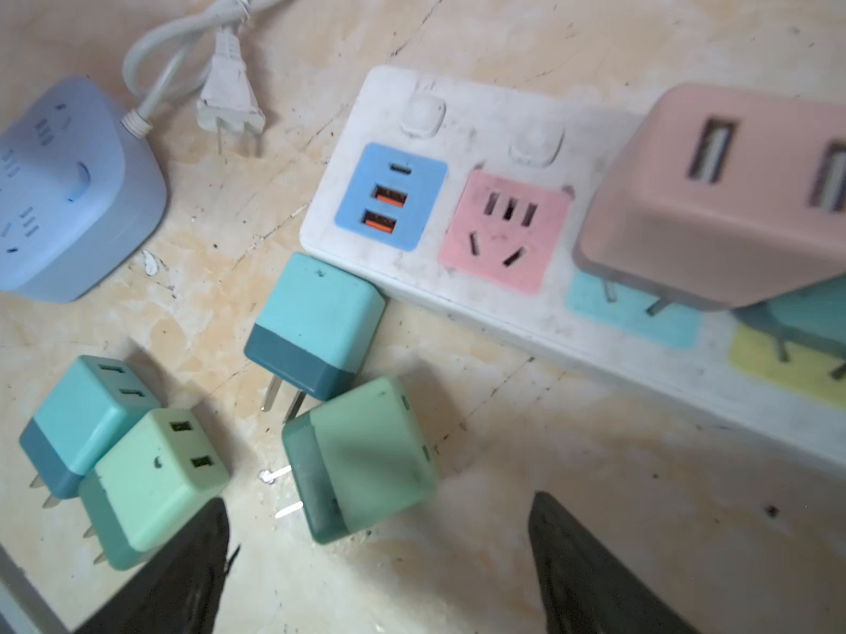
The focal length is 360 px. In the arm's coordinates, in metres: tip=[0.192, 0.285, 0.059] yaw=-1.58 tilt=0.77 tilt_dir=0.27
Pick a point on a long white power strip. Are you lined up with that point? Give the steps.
Long white power strip: at (473, 126)
Where the gripper would land if lowered vertically: (392, 503)
Error right in the image ≈ 0.033 m
Error up in the image ≈ 0.121 m
Image right, in the arm's axes = (cos(yaw), sin(yaw)) = (cos(-1.58), sin(-1.58)) = (-0.009, -1.000)
Image up, in the arm's axes = (-sin(yaw), cos(yaw)) = (1.000, -0.009)
Move = error right × image right + error up × image up = 0.033 × (-0.009, -1.000) + 0.121 × (1.000, -0.009) = (0.121, -0.034) m
Goal = tip + move = (0.192, 0.285) + (0.121, -0.034) = (0.313, 0.251) m
Length of the move = √(0.121² + (-0.034)²) = 0.126 m
Lined up (within 0.02 m)? 0.126 ≥ 0.02, so no
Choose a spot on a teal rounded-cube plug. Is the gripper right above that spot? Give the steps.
Teal rounded-cube plug: at (101, 399)
Where the gripper would land if lowered vertically: (392, 503)
Error right in the image ≈ -0.127 m
Error up in the image ≈ 0.032 m
Image right, in the arm's axes = (cos(yaw), sin(yaw)) = (cos(-1.58), sin(-1.58)) = (-0.009, -1.000)
Image up, in the arm's axes = (-sin(yaw), cos(yaw)) = (1.000, -0.009)
Move = error right × image right + error up × image up = -0.127 × (-0.009, -1.000) + 0.032 × (1.000, -0.009) = (0.033, 0.127) m
Goal = tip + move = (0.192, 0.285) + (0.033, 0.127) = (0.225, 0.412) m
Length of the move = √(0.033² + 0.127²) = 0.131 m
Lined up (within 0.02 m)? 0.131 ≥ 0.02, so no
